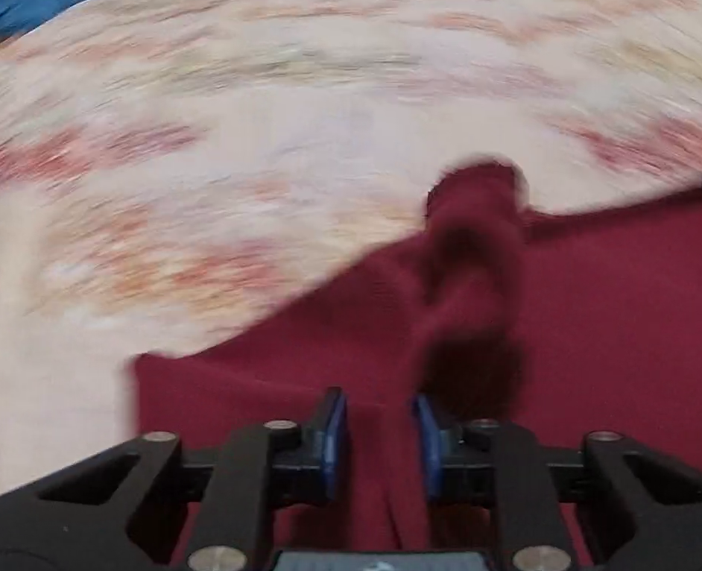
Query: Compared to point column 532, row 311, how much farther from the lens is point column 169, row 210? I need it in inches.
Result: around 4.1 in
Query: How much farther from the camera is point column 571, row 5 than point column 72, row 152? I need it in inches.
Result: around 12.1 in
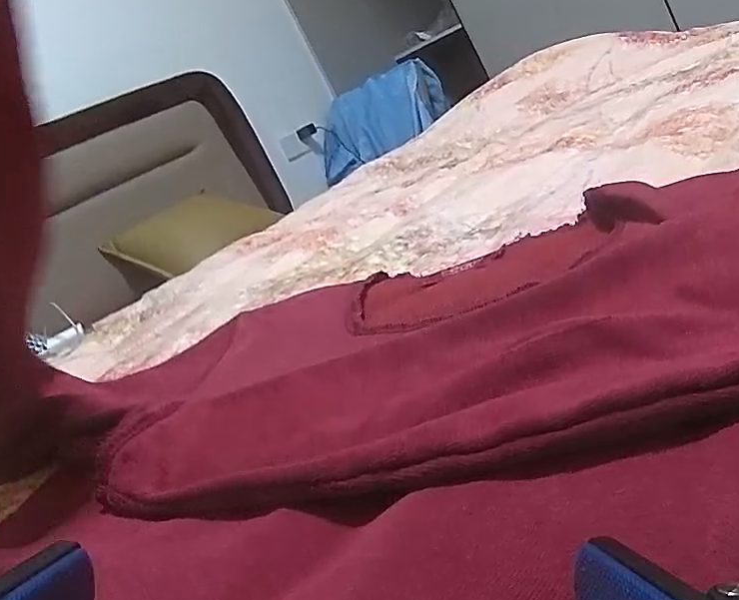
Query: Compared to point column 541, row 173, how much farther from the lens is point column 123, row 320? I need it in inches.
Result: around 15.7 in
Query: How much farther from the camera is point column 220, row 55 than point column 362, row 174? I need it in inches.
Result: around 44.5 in
